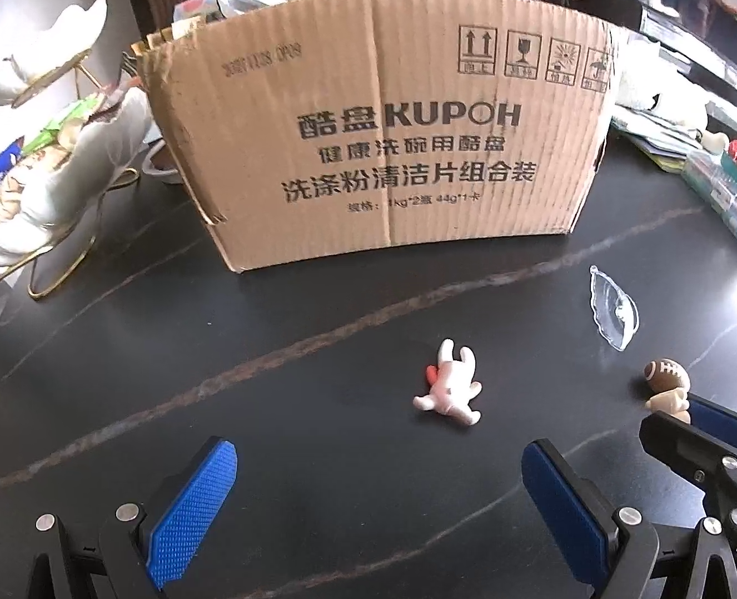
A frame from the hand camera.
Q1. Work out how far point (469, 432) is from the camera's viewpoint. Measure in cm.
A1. 14.3 centimetres.

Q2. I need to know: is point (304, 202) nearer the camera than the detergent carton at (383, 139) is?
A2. No.

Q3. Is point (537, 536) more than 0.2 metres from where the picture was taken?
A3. No.

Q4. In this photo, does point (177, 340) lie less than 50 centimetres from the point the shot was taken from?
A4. Yes.

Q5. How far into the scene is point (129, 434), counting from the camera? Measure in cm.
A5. 15.6 centimetres.

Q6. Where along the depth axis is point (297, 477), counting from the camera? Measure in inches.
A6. 5.4 inches.

